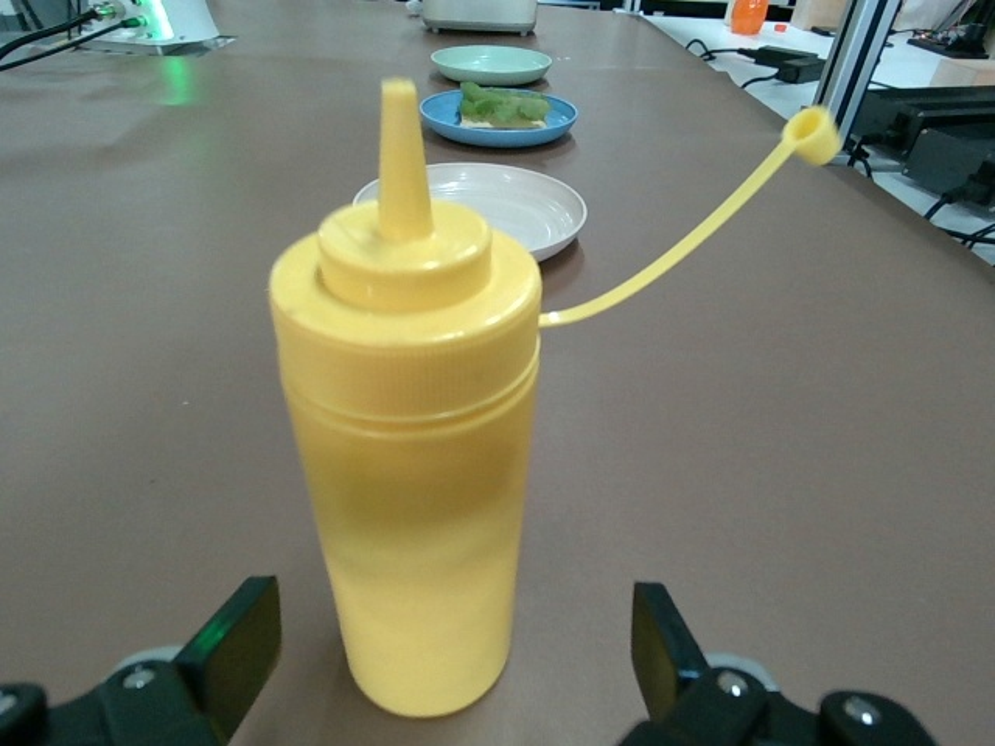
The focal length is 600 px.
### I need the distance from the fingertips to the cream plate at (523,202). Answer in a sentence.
From the end effector fingertips to the cream plate at (523,202) it is 44.9 cm.

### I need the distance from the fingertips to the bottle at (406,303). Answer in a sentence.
From the end effector fingertips to the bottle at (406,303) it is 8.8 cm.

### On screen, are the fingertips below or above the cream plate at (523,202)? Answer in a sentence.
In the shot, the fingertips are below the cream plate at (523,202).

